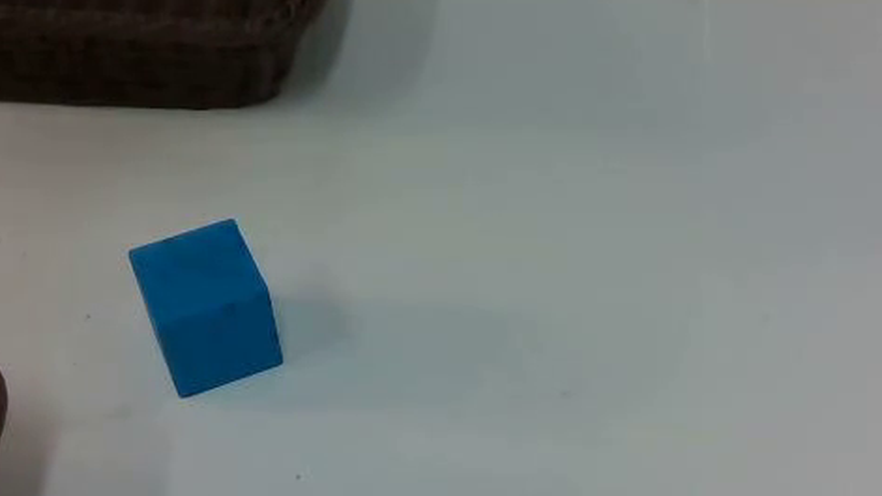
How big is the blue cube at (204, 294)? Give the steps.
Actual span ≈ 6.8 cm
Endpoints: (184, 233), (234, 380)
Apparent span = sqrt((234 - 184)^2 + (380 - 233)^2) = 155 px
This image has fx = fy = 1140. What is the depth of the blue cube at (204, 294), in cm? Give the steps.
Depth = focal length * actual span / apparent span = 1140 * 6.8 / 155 = 50.0 cm
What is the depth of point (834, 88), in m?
0.627
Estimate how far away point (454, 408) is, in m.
0.494
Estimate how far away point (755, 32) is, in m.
0.663
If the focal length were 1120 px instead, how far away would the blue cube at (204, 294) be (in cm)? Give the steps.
Depth = focal length * actual span / apparent span = 1120 * 6.8 / 155 = 49.1 cm
